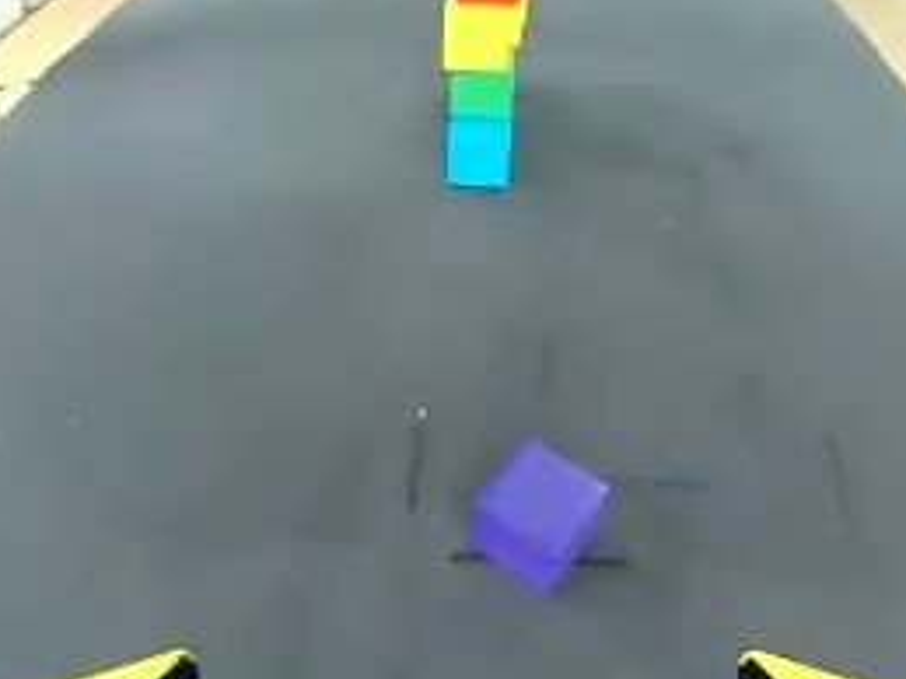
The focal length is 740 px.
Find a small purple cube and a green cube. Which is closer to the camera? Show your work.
Small purple cube: at (536, 516), depth ≈ 21.2 cm
Green cube: at (477, 96), depth ≈ 32.9 cm
Comparison: 21.2 < 32.9
Closer to the camera: small purple cube
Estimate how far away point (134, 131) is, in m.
0.397
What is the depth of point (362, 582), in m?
0.230
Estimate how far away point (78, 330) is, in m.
0.294
